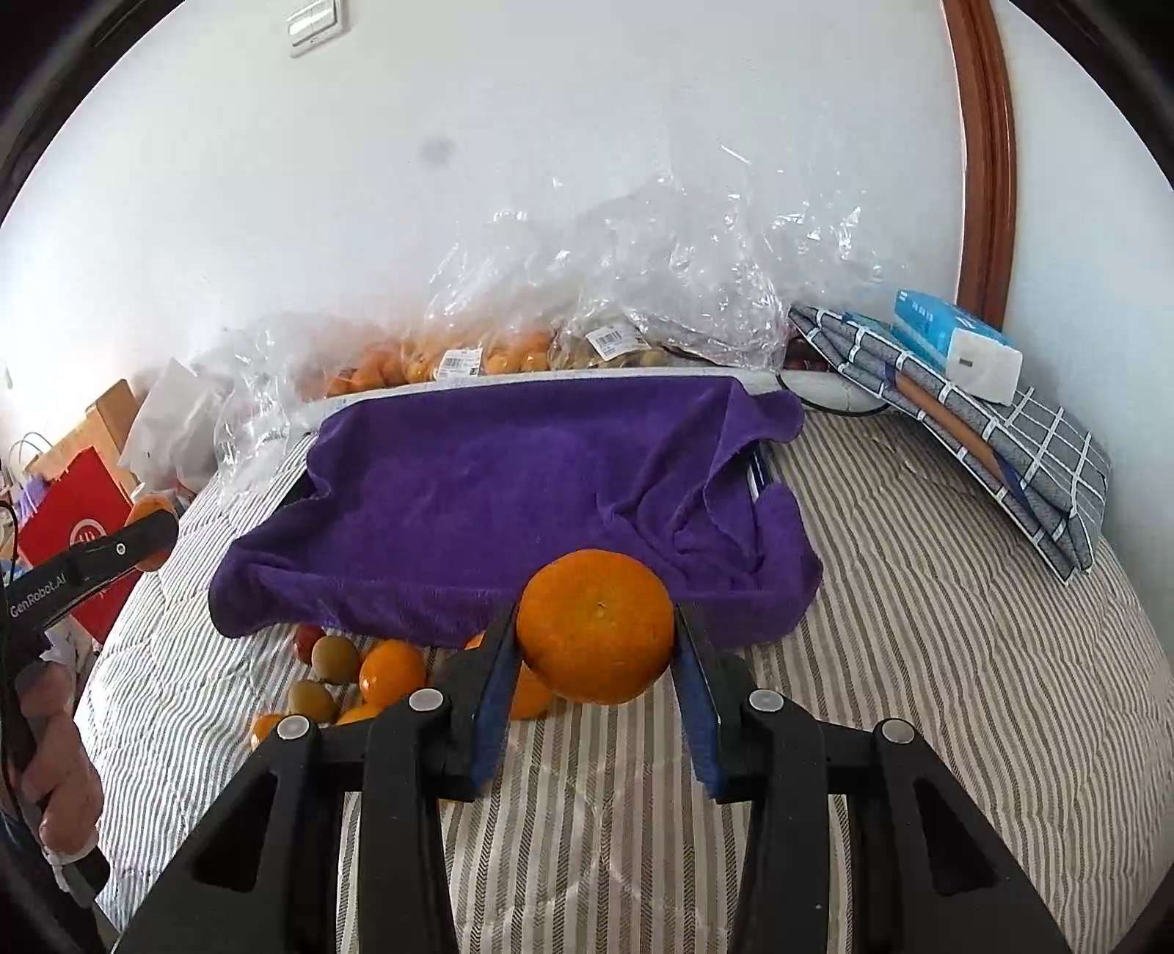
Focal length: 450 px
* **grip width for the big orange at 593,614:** 3.8 centimetres
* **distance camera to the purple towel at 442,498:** 30.1 centimetres
